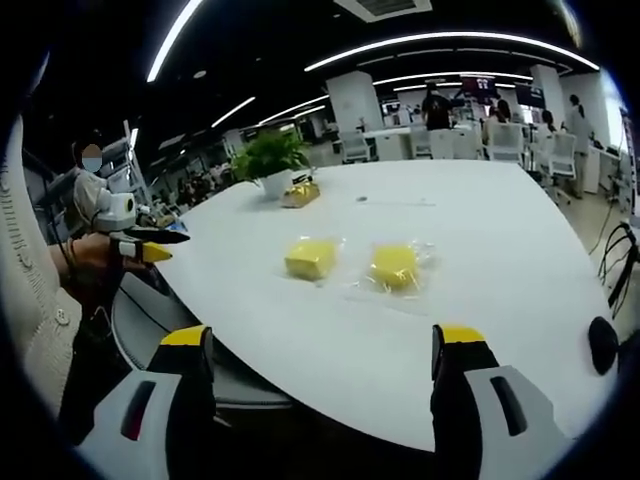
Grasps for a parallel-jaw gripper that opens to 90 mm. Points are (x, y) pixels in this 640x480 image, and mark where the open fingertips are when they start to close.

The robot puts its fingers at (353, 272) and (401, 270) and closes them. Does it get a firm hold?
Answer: No

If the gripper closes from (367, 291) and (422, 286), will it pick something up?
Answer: No

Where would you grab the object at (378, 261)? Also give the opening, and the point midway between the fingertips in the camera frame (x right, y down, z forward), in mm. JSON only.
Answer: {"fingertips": [[370, 273], [420, 270]], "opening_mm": 90, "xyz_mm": [129, 63, 349]}

